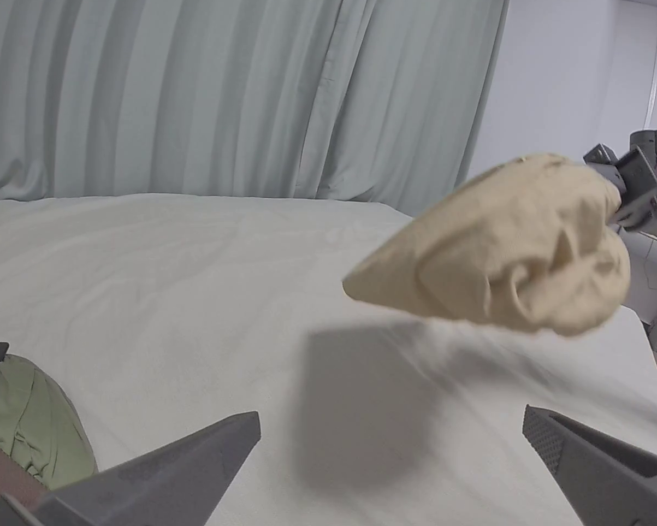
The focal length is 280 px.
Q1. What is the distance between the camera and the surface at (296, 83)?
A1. About 113.8 cm from the camera.

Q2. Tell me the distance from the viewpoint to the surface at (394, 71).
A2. 131.3 cm or so.

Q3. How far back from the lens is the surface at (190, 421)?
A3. Somewhere near 22.5 cm.

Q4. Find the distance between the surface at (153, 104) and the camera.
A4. Somewhere near 86.6 cm.

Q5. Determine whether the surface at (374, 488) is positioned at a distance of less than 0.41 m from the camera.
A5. yes

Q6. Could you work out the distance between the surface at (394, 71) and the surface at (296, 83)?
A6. Approximately 56.2 cm.

